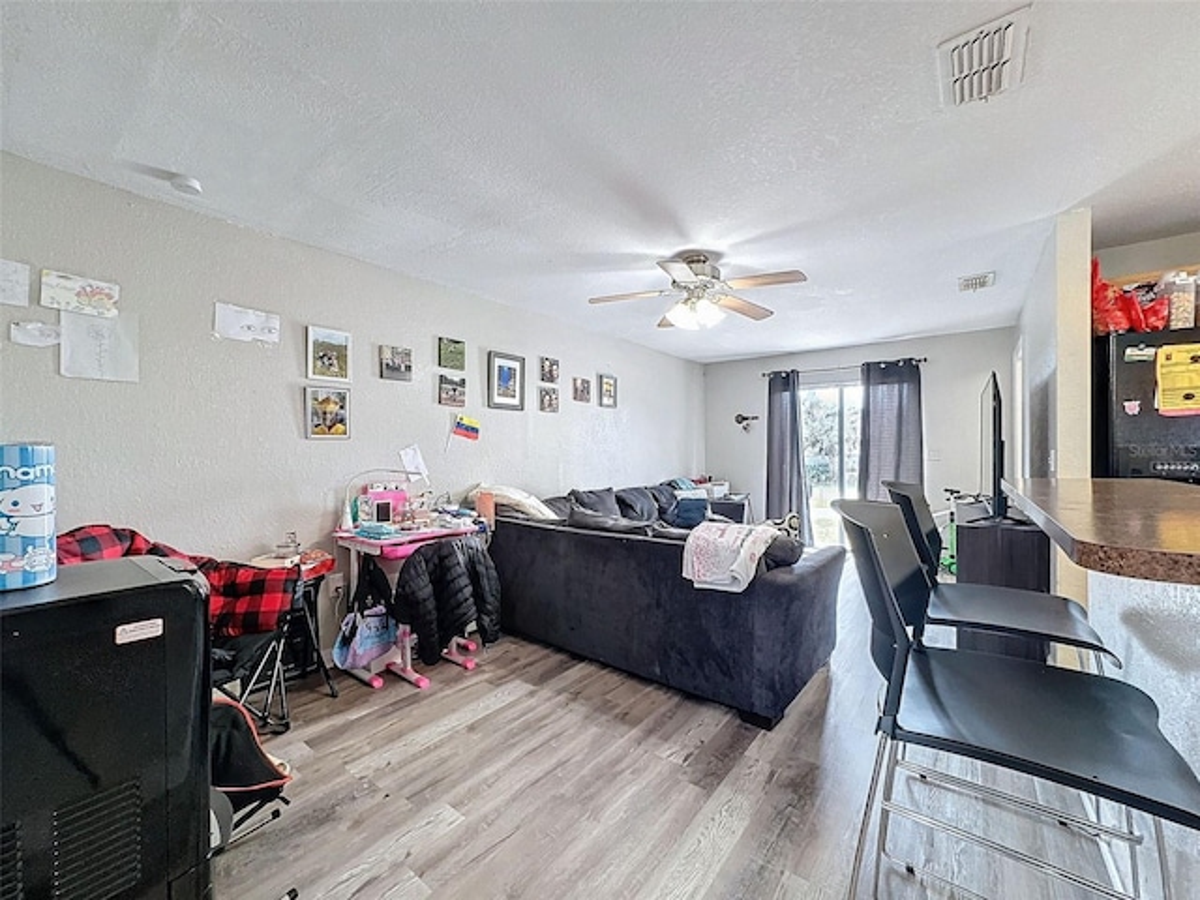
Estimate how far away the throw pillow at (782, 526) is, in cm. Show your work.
Endpoints: (764, 521), (801, 532)
Real size ≈ 21.9 cm
Size in the image = √((801 − 764)² + (532 − 521)²) = 39 px
Focal length ≈ 510 px
Distance from the camera = focal length × real size ÷ size in the image = 510 × 21.9 ÷ 39 = 286.4 cm
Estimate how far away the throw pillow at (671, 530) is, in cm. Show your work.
Endpoints: (651, 528), (687, 537)
Real size ≈ 19.8 cm
Size in the image = √((687 − 651)² + (537 − 528)²) = 37 px
Distance from the camera = focal length × real size ÷ size in the image = 510 × 19.8 ÷ 37 = 272.9 cm
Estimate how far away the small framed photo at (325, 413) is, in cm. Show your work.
Endpoints: (327, 386), (327, 440)
Real size ≈ 31.3 cm
Size in the image = 440 − 386 = 54 px
Distance from the camera = focal length × real size ÷ size in the image = 510 × 31.3 ÷ 54 = 295.6 cm
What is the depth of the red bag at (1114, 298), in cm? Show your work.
Endpoints: (1094, 256), (1103, 334)
Real size ≈ 37.4 cm
Size in the image = √((1103 − 1094)² + (334 − 256)²) = 79 px
Distance from the camera = focal length × real size ÷ size in the image = 510 × 37.4 ÷ 79 = 241.4 cm
